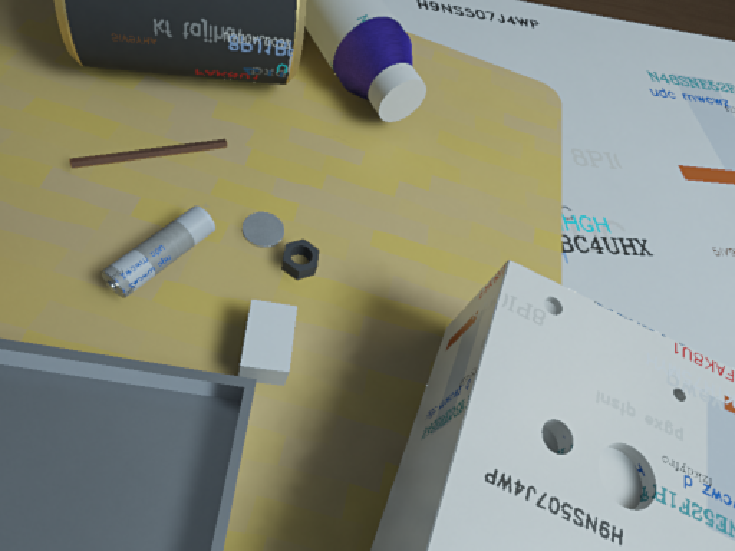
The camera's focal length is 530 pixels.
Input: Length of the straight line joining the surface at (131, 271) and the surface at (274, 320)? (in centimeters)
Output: 6
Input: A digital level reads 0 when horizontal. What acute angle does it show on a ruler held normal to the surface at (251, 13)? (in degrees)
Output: 30
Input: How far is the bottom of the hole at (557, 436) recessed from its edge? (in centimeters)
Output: 1
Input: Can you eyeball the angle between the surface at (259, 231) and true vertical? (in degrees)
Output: 90
